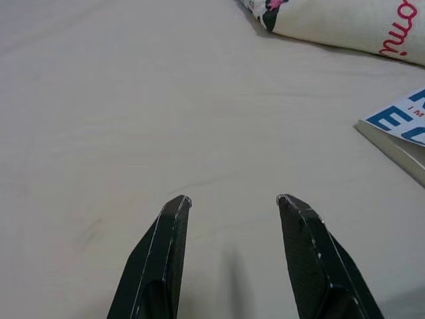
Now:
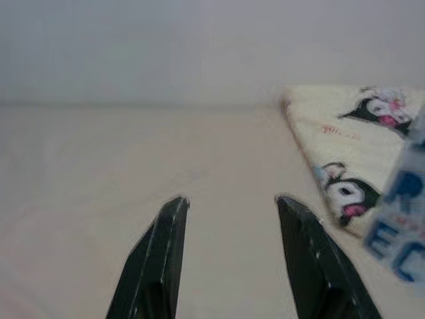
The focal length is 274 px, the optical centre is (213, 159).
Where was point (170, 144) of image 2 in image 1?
[32, 0]
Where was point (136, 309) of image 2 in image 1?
on the gripper
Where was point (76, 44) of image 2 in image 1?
out of view
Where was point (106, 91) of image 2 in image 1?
out of view
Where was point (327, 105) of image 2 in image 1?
out of view
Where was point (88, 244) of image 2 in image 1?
out of view
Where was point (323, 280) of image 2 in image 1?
on the gripper
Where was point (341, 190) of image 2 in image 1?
out of view
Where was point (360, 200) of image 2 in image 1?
out of view
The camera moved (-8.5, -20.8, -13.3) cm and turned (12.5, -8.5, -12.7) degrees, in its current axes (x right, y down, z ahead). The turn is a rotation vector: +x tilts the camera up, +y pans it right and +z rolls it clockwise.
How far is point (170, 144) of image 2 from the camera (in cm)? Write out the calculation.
In image 1: (32, 0)
Lens distortion: small
Without the rotation = (32, 0) rotated by (-12.5, 8.5, 12.7) degrees = (126, 54)
Disparity in y = 54 - 144 = -90 px
Pixels from centre = 54 - 159 = -105 px
Depth = (focal length × move down - pixels from centre × move ahead) / disparity = (274 × (-20.8) - (-105) × (-13.3)) / (-90) = (-5699.2 - 1396.5) / (-90) = -7095.7 / (-90) = 78.8 cm
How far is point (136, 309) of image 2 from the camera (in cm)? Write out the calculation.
In image 1: it moves with the camera, so can't triangulate
Depth ≈ 6.2 cm
